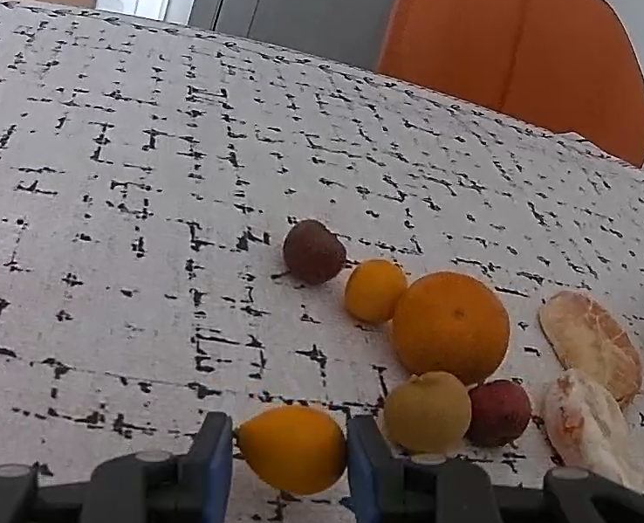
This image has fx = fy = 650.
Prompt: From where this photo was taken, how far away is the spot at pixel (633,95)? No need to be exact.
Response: Depth: 87 centimetres.

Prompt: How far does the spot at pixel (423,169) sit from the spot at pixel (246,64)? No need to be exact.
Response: The distance is about 16 centimetres.

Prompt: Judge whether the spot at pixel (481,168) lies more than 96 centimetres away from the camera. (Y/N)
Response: N

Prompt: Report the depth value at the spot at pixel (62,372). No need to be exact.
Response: Looks like 18 centimetres.

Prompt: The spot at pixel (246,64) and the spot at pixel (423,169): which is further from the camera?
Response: The spot at pixel (246,64), by depth.

